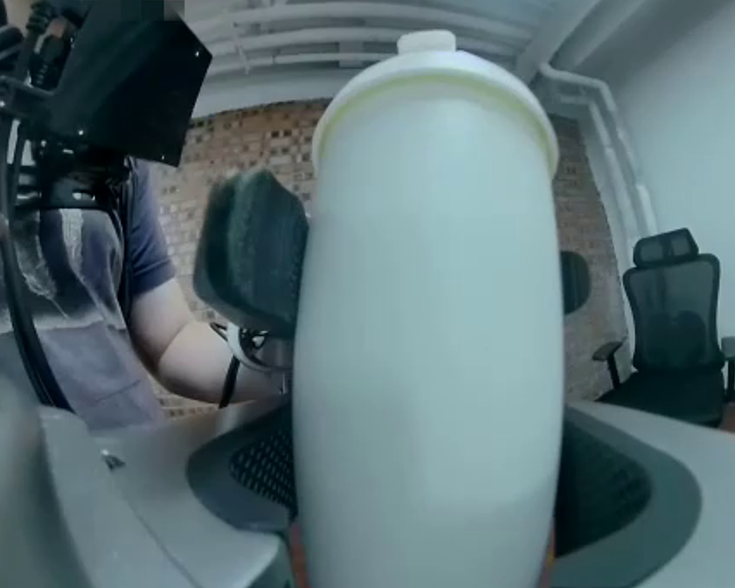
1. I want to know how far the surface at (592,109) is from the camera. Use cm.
Around 108.1 cm
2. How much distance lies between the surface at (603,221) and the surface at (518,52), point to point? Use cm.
Around 140.2 cm
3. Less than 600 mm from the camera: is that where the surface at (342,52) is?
No
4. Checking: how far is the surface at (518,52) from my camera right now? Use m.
Around 1.043 m
